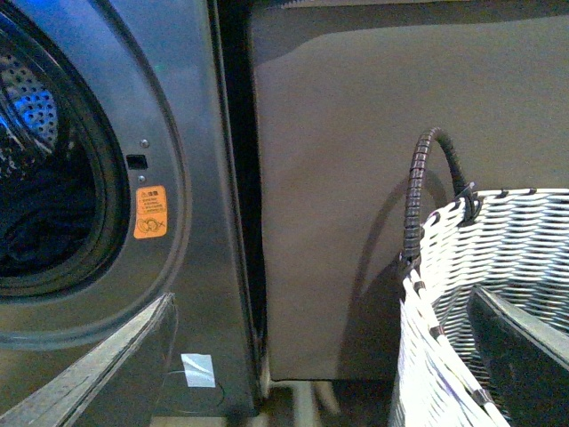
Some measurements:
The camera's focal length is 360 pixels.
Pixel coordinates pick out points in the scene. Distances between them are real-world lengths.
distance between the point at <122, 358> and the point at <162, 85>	28 cm
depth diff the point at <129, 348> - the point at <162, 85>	-23 cm
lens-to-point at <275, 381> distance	55 cm
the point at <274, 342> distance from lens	50 cm
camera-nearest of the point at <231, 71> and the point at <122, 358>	the point at <122, 358>
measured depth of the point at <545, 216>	38 cm
